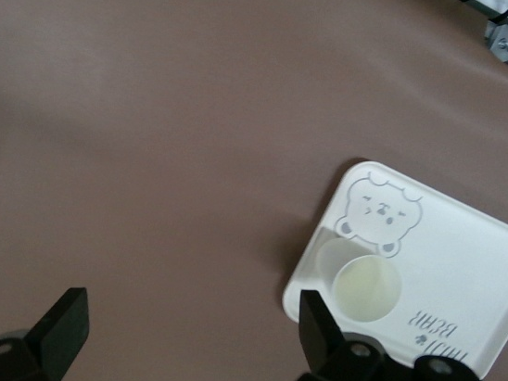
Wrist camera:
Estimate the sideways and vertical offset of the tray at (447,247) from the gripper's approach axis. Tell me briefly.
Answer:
It's 0.305 metres right and 0.059 metres down.
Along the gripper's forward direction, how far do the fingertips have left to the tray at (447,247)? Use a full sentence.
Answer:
The forward offset of the tray at (447,247) from the gripper's fingertips along the gripper's pointing direction is 0.286 metres.
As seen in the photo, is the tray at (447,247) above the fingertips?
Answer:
Yes.
